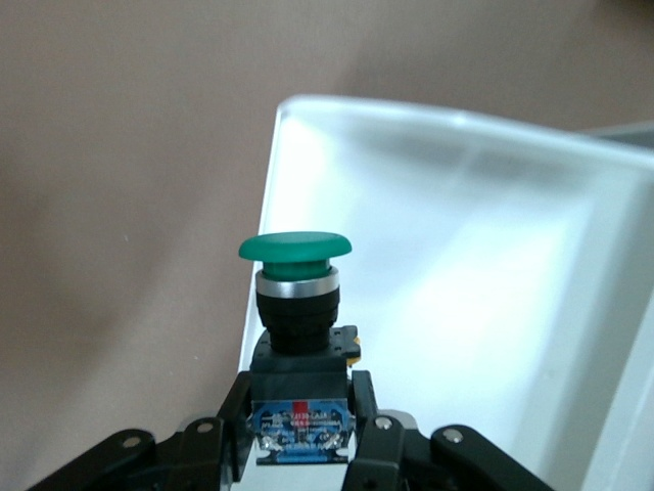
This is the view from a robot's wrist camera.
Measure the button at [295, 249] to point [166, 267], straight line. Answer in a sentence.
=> The actual distance between the button at [295, 249] and point [166, 267] is close to 20.0 cm.
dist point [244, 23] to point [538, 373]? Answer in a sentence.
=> A straight line from point [244, 23] to point [538, 373] would be 32.5 cm long.
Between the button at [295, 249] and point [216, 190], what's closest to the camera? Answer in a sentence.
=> Between the button at [295, 249] and point [216, 190], the one more in the foreground is the button at [295, 249].
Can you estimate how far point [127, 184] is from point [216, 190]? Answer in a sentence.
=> In the real scene, point [216, 190] and point [127, 184] are separated by 6.3 cm, point to point.
